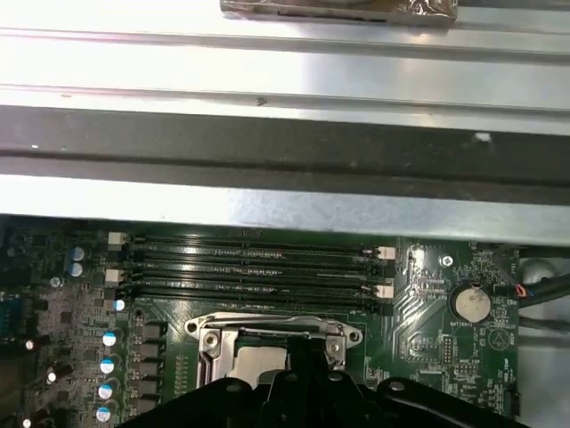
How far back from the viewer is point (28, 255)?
0.208 m

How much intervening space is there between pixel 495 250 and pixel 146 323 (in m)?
0.207

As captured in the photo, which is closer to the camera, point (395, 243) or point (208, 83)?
point (395, 243)

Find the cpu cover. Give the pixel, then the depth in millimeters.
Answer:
(208,340), 200 millimeters

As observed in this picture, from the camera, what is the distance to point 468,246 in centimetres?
20.7

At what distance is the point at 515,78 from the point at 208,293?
0.247 metres

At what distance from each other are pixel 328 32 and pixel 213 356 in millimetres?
221

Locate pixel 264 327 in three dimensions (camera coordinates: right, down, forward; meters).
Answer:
(-0.010, 0.063, 0.202)

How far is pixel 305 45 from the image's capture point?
9.45 inches

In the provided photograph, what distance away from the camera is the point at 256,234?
0.206 metres

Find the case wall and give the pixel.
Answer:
(267, 205)

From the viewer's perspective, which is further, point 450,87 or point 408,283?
point 450,87

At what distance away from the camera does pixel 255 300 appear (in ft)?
0.670

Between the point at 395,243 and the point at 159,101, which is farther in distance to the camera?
the point at 159,101

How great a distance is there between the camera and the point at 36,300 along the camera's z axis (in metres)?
0.206

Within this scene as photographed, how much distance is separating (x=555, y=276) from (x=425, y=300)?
9.0cm

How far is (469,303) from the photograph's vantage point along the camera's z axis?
19.9 centimetres

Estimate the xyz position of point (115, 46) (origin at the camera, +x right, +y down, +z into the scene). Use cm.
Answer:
(-11.4, -11.7, 23.9)

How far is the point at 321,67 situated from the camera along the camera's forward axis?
0.786ft
